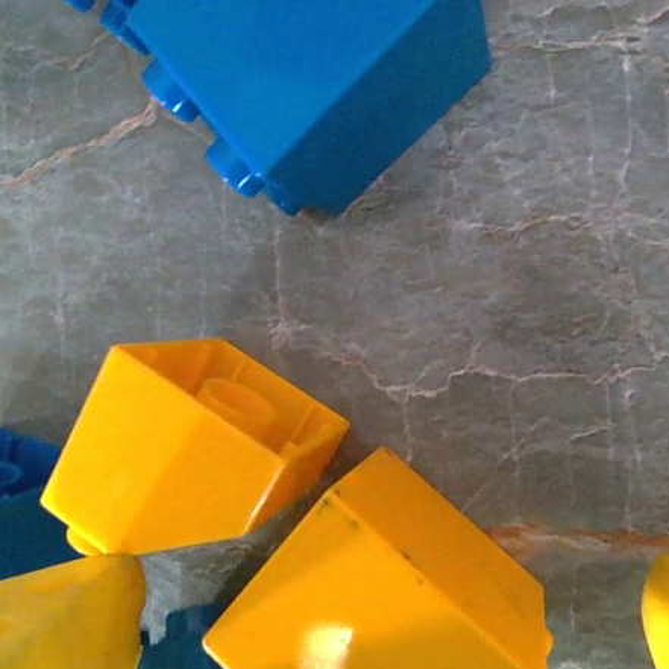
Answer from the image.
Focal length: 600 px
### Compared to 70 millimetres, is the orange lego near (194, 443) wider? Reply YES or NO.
NO

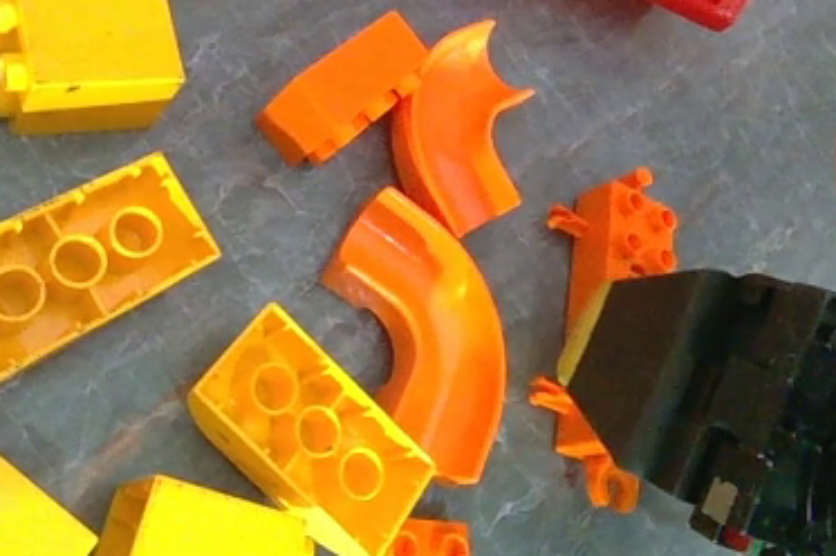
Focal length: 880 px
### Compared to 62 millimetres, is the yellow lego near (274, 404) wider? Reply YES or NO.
NO

